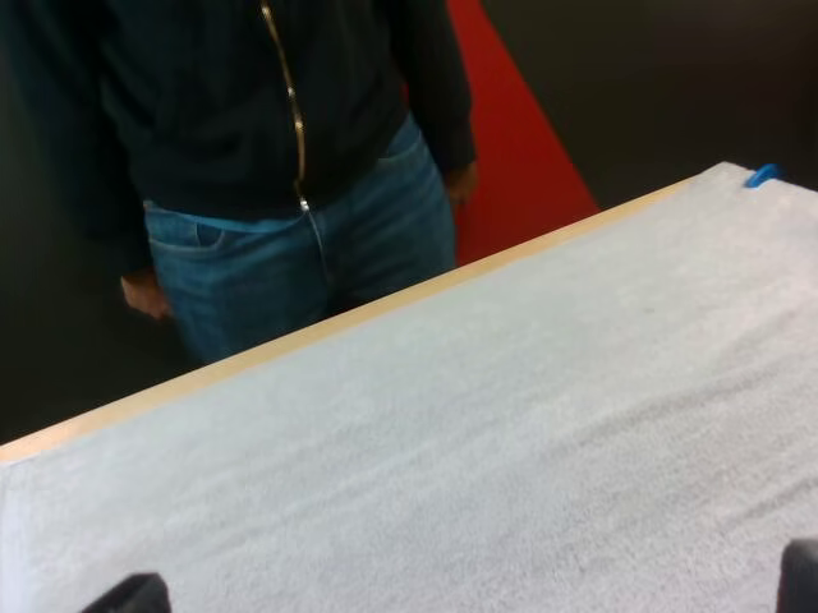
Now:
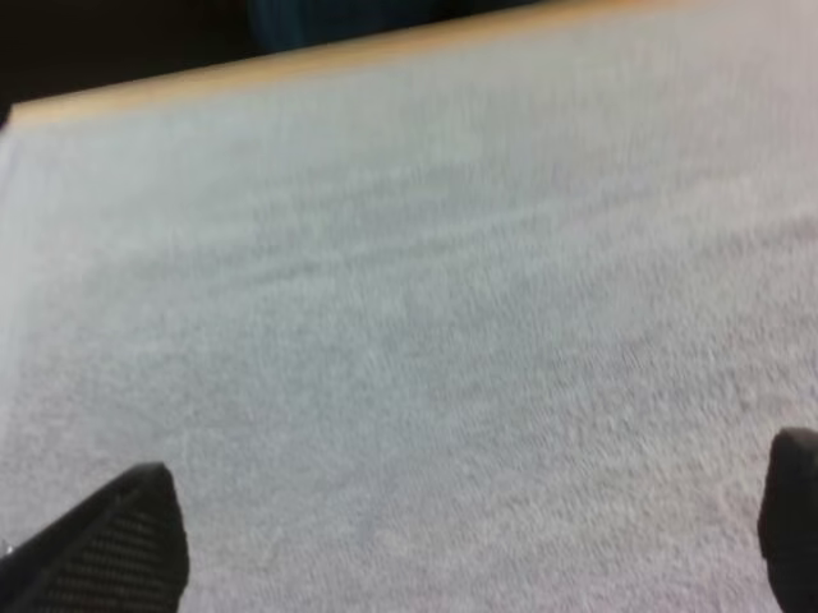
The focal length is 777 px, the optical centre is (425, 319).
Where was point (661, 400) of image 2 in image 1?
[525, 578]
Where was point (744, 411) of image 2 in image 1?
[583, 574]
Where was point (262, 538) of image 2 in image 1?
out of view
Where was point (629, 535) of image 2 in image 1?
out of view
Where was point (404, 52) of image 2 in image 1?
[312, 345]
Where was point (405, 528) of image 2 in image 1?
out of view
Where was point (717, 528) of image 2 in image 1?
out of view
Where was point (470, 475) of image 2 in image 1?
out of view
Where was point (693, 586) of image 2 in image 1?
out of view
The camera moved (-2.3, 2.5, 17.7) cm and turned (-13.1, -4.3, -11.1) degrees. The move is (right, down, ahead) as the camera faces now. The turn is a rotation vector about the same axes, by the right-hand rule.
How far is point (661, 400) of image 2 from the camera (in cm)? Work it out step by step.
In image 1: (525, 578)
Lens distortion: small
With the camera's turn undone = (525, 578) rotated by (13.1, 4.3, 11.1) degrees = (545, 413)
Disparity in x = 545 − 661 = -116 px
Pixels from centre = 545 − 425 = 120 px
Depth = (focal length × move right − pixels from centre × move ahead) ÷ disparity = (777 × (-2.3) − 120 × 17.7) ÷ (-116) = (-1787.1 − 2124) ÷ (-116) = -3911.1 ÷ (-116) = 33.7 cm
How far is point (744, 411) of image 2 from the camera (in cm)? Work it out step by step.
In image 1: (583, 574)
Lens distortion: small
With the camera's turn undone = (583, 574) rotated by (13.1, 4.3, 11.1) degrees = (601, 421)
Disparity in x = 601 − 744 = -143 px
Pixels from centre = 601 − 425 = 176 px
Depth = (focal length × move right − pixels from centre × move ahead) ÷ disparity = (777 × (-2.3) − 176 × 17.7) ÷ (-143) = (-1787.1 − 3115.2) ÷ (-143) = -4902.3 ÷ (-143) = 34.3 cm
